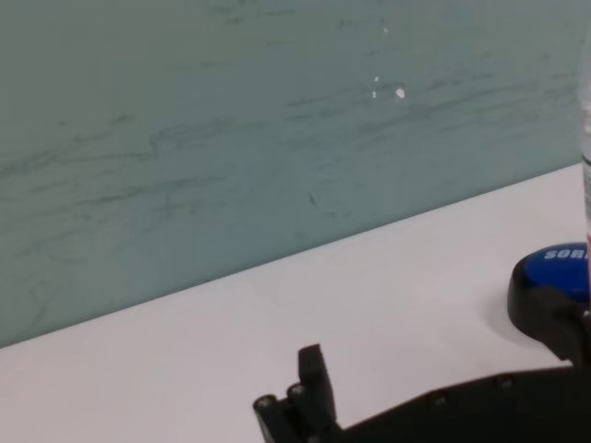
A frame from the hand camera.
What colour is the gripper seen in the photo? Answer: Black
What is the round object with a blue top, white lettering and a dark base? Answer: It is a push button.
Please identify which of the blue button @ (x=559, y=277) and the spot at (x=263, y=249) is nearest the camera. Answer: The blue button @ (x=559, y=277).
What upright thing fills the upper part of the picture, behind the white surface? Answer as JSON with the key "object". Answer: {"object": "scuffed grey-green wall or panel"}
